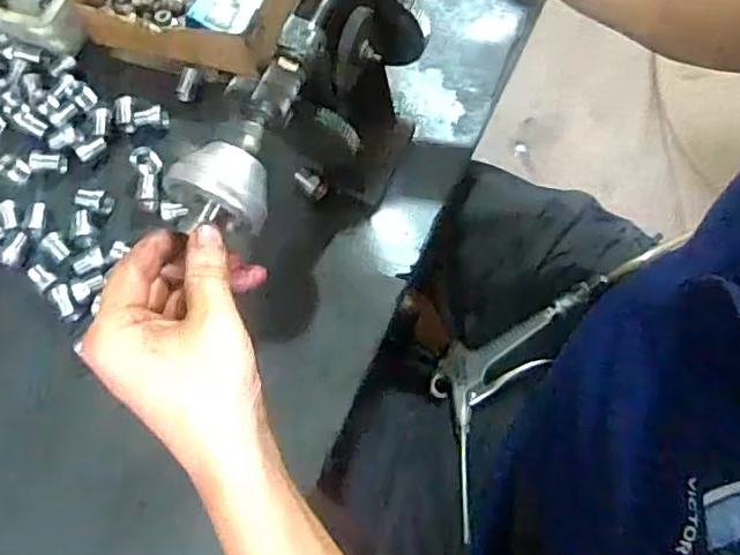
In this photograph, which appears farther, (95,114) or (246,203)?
(95,114)

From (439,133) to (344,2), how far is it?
0.151 metres

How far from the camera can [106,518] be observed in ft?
1.434

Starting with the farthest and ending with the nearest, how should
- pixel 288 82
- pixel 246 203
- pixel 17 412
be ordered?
1. pixel 17 412
2. pixel 288 82
3. pixel 246 203

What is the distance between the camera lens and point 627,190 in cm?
120.3

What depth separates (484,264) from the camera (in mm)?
620

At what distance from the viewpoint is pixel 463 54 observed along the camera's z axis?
56.0 cm

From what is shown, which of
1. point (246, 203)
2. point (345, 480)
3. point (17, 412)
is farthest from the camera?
point (345, 480)

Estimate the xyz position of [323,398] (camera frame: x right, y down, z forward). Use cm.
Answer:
(-3.1, 8.1, 44.3)

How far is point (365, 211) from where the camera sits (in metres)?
0.501

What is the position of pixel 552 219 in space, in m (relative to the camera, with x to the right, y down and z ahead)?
(0.168, -0.054, 0.597)

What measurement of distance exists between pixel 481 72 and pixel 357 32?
0.636 ft

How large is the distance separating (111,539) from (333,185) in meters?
0.287

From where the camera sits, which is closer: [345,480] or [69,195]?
[69,195]

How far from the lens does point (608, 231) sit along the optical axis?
63.0cm

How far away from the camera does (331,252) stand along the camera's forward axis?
0.493 meters

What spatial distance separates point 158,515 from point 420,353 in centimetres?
29.7

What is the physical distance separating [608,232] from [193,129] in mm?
397

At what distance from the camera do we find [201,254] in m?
0.310

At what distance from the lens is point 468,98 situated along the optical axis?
1.781 feet

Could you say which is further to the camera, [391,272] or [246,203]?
[391,272]

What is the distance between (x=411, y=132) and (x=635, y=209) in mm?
809

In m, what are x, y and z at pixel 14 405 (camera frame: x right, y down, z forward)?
(-0.252, 0.090, 0.468)
